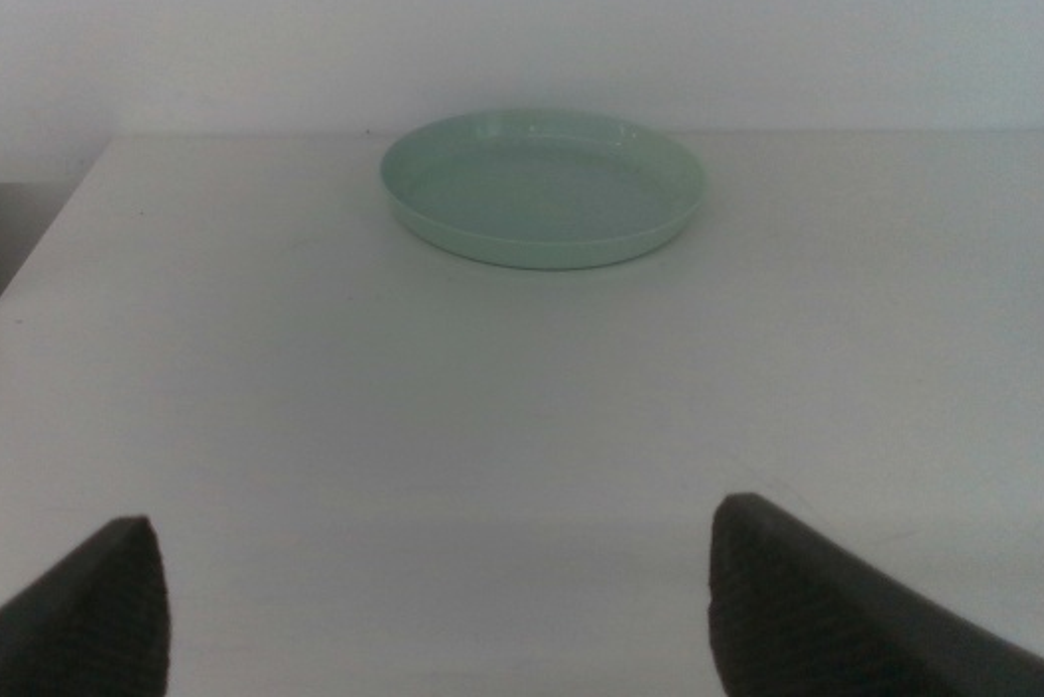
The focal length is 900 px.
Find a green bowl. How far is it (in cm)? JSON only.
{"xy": [532, 189], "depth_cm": 54.5}
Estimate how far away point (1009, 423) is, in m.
0.356
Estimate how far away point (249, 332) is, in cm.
42.1
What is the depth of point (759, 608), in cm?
10.3
